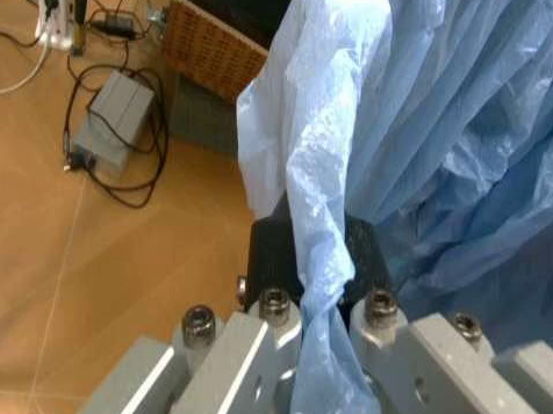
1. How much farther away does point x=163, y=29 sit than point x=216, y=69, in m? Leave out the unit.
0.234
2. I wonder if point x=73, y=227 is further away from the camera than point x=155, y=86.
No
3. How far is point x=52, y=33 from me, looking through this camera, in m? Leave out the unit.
1.118
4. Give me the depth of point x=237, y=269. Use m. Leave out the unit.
1.039
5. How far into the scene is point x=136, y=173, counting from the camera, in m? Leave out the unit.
1.055
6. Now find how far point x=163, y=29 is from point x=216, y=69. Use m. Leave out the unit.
0.366
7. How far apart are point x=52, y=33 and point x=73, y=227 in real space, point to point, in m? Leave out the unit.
0.503
